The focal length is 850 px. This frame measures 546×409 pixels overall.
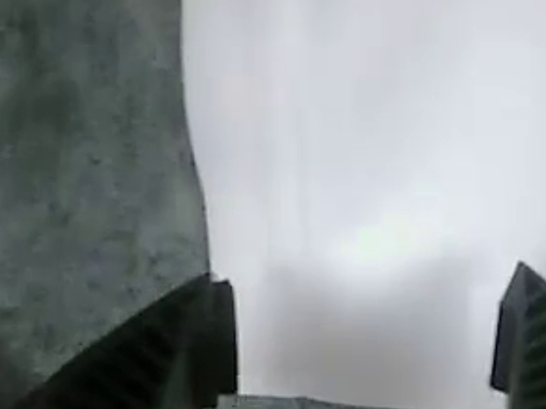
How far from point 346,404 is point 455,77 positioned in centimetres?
6.9

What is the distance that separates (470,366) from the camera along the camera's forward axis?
15.2cm

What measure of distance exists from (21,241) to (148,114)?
0.112 feet

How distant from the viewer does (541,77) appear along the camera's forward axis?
12.2 centimetres

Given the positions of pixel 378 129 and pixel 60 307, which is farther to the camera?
pixel 60 307

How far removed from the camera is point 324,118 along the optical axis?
13.1cm

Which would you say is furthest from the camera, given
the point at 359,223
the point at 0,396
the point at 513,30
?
the point at 0,396

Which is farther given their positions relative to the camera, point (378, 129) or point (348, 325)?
point (348, 325)

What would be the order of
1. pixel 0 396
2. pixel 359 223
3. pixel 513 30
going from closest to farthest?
pixel 513 30 < pixel 359 223 < pixel 0 396

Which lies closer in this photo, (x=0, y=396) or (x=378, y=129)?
(x=378, y=129)

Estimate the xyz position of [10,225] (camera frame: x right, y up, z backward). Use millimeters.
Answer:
(-45, -3, -145)

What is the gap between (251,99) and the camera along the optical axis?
13.0cm

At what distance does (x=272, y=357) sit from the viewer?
0.157m

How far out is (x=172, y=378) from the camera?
0.110 meters

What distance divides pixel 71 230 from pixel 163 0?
4.5cm

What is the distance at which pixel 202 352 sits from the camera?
0.122 m

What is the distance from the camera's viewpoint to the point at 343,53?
124mm

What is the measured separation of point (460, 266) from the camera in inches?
5.56

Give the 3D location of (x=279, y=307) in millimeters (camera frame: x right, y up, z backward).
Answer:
(1, -18, -151)

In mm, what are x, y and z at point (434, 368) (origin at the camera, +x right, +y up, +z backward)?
(29, -30, -154)

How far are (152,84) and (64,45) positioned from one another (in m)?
0.014

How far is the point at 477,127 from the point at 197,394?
0.188ft

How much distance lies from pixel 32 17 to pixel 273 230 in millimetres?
51
